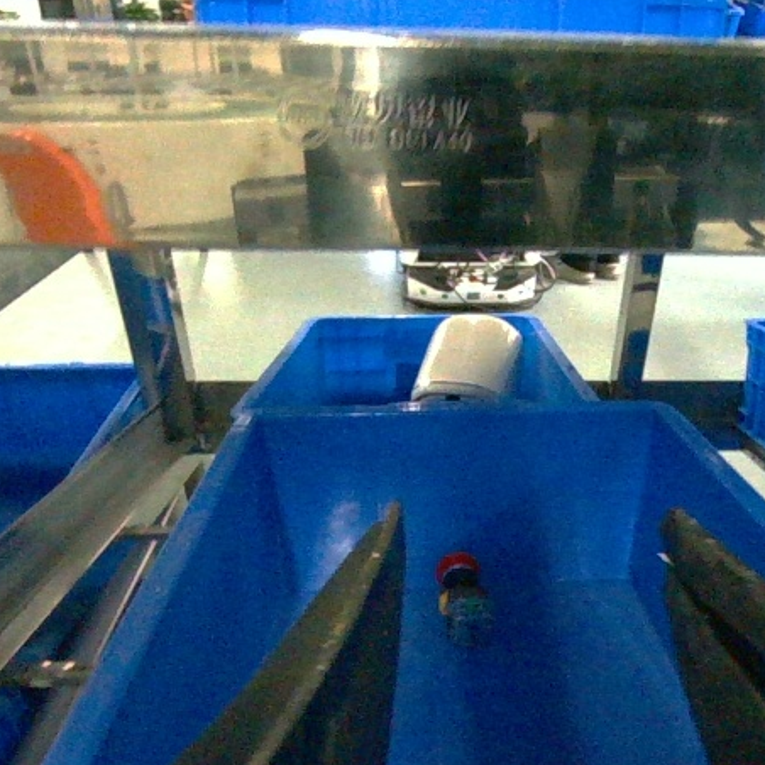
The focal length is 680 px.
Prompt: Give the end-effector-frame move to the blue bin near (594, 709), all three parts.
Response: 3.3 in right; 14.8 in down; 9.0 in forward.

